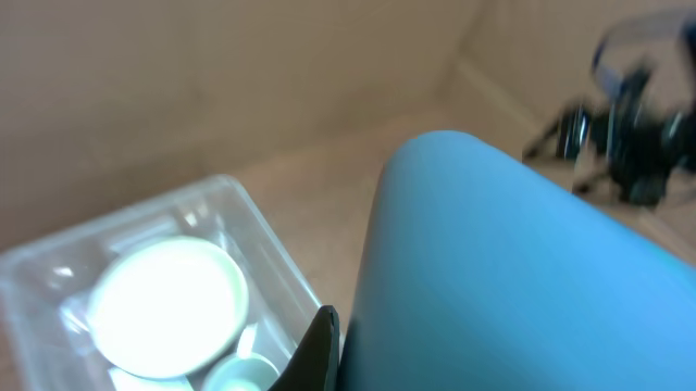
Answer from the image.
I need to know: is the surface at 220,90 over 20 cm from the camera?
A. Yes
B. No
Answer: A
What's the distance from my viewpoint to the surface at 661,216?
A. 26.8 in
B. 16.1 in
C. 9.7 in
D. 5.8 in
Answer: A
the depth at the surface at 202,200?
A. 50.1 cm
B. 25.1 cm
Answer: A
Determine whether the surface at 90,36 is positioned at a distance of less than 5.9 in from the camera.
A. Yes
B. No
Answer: B
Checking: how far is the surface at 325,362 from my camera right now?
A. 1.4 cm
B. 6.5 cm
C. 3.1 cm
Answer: B
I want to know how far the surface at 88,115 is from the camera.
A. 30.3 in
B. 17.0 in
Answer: B
